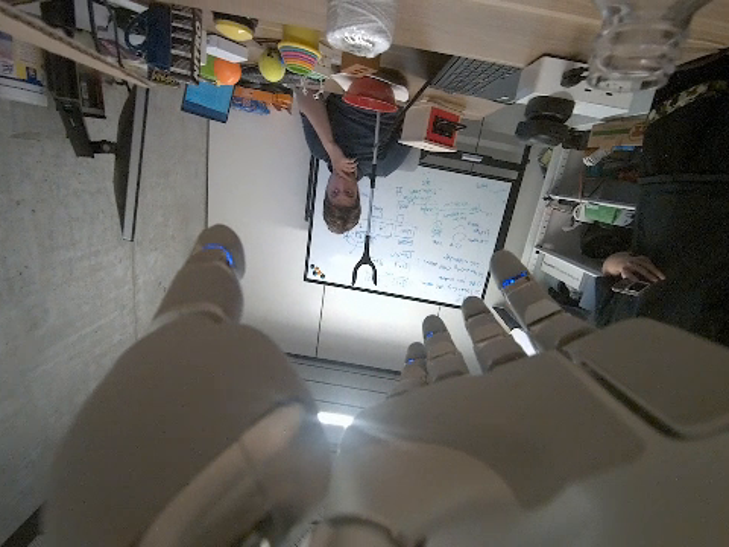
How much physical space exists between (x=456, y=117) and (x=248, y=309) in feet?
6.409

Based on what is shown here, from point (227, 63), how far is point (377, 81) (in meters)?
0.429

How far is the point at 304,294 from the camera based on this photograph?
2470mm

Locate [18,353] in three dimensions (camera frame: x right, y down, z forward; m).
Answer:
(-1.180, 0.252, 1.129)

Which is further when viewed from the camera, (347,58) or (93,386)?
(93,386)

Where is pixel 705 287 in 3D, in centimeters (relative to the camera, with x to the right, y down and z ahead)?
(101.8, 4.2, 101.3)

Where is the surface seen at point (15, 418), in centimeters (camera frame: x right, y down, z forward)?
(-121.6, 46.7, 114.3)

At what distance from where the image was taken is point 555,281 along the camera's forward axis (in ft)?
6.748

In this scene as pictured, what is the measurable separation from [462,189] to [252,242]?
56.87 inches

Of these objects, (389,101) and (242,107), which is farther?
(242,107)

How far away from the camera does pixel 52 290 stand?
123.4 centimetres

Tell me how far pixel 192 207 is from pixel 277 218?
0.529 meters

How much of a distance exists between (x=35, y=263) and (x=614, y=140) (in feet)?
7.607

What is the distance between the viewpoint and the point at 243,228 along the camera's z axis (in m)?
2.373

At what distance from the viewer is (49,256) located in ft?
3.961

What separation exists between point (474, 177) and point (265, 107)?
132.1 cm

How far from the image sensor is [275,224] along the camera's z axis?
2.359 metres

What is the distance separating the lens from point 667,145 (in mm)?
1113

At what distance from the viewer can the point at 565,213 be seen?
202.9 centimetres

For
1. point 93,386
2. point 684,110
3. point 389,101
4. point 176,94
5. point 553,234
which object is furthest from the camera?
point 553,234

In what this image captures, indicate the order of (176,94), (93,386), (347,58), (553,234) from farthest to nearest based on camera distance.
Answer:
(553,234)
(176,94)
(93,386)
(347,58)

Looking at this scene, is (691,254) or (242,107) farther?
(242,107)

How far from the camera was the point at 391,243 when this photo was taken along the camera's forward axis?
2107mm
